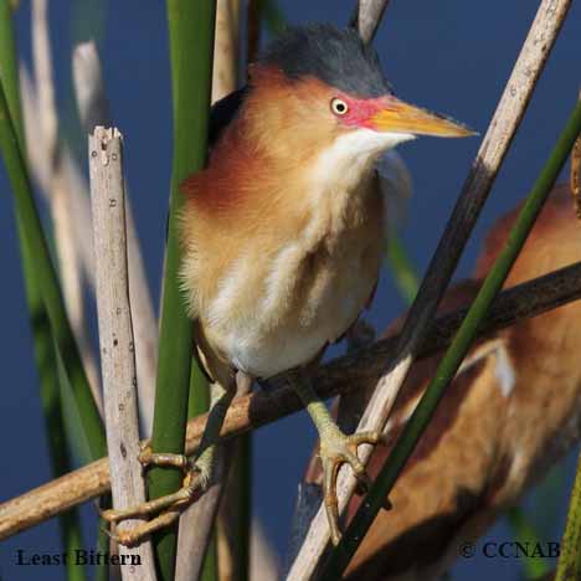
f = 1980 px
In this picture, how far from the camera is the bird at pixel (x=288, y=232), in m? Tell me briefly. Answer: Seen from the camera, the bird at pixel (x=288, y=232) lies at a depth of 0.749 meters.
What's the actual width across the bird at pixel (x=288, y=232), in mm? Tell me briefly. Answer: In reality, the bird at pixel (x=288, y=232) is 78 millimeters wide.
